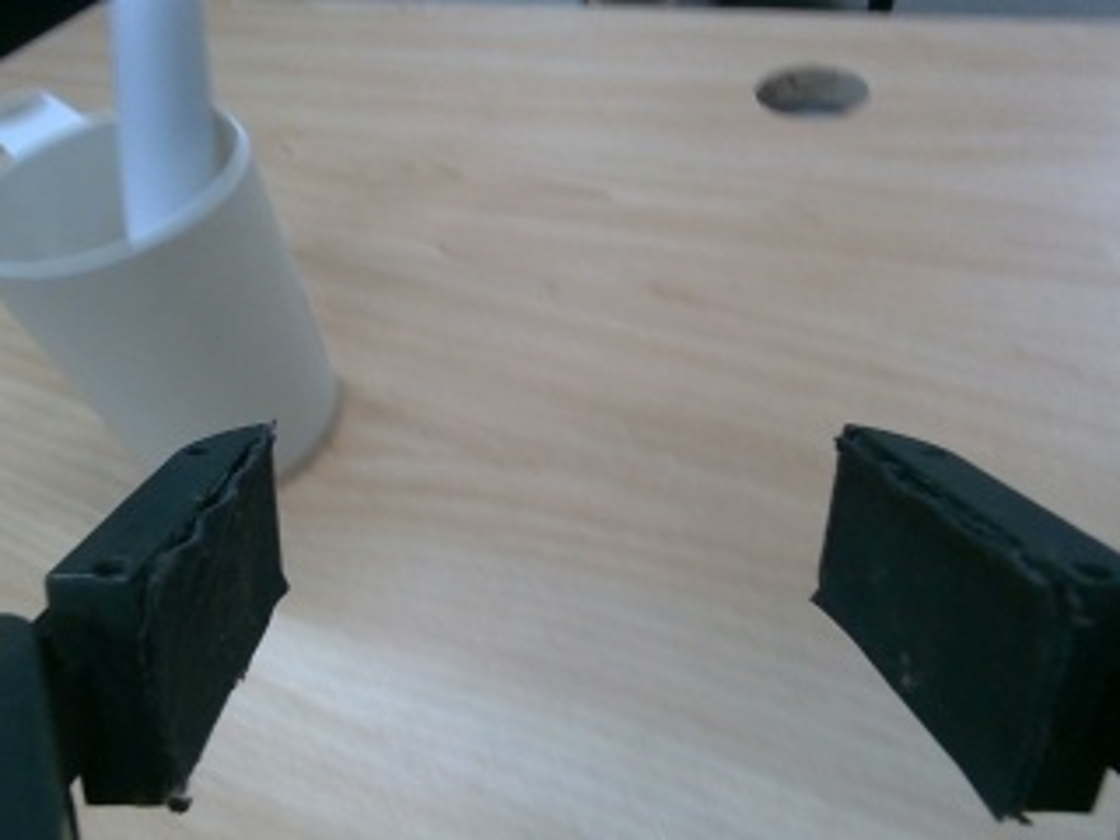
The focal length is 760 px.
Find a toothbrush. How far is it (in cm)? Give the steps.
Position in the image: (162, 106)
Edge pixels: (116, 121), (214, 115)
Span in the image = √((214 − 116)² + (121 − 115)²) = 98 px
True span ≈ 2.5 cm
Distance from the camera = focal length × true span / span in the image = 760 × 2.5 / 98 = 19.4 cm
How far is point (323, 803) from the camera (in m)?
0.18
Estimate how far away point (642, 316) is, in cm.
27.0
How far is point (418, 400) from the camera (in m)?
0.26
